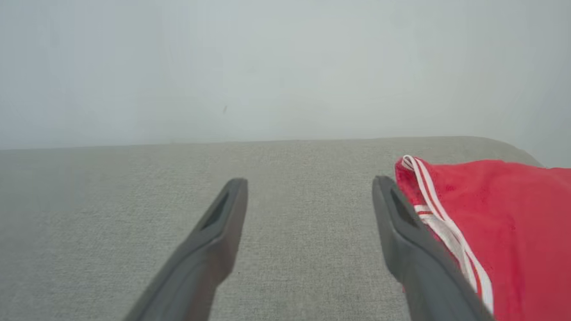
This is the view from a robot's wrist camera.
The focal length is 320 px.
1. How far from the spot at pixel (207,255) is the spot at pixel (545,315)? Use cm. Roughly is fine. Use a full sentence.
The distance from the spot at pixel (545,315) to the spot at pixel (207,255) is 22 centimetres.
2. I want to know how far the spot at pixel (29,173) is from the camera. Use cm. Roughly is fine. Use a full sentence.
The z-distance from the camera to the spot at pixel (29,173) is 40 centimetres.
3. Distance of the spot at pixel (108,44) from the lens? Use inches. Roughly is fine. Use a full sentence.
The spot at pixel (108,44) has a depth from the camera of 22 inches.
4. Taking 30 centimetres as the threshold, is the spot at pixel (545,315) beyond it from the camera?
No
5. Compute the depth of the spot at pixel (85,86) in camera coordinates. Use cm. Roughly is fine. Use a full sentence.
The range from the camera to the spot at pixel (85,86) is 59 centimetres.
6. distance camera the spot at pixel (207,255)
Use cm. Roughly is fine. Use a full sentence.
From the lens, the spot at pixel (207,255) is about 8 centimetres away.
